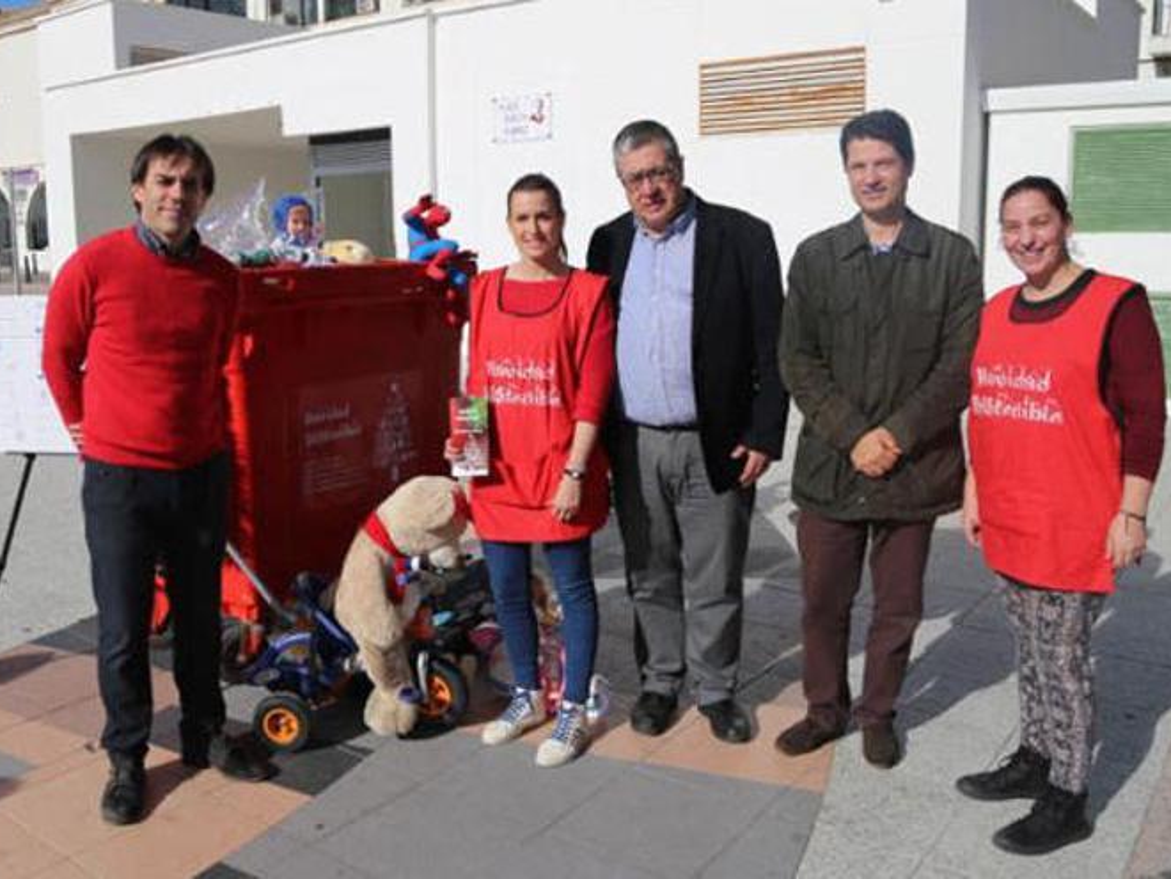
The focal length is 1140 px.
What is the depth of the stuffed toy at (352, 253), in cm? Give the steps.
Endpoints: (322, 251), (372, 252)
Physical size ≈ 21.9 cm
Size in pixels = √((372 − 322)² + (252 − 251)²) = 50 px
Distance = focal length × physical size / size in pixels = 1140 × 21.9 / 50 = 499.3 cm
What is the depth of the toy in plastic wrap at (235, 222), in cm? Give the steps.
Endpoints: (255, 181), (255, 262)
Physical size ≈ 31.1 cm
Size in pixels = 262 − 181 = 81 px
Distance = focal length × physical size / size in pixels = 1140 × 31.1 / 81 = 437.7 cm
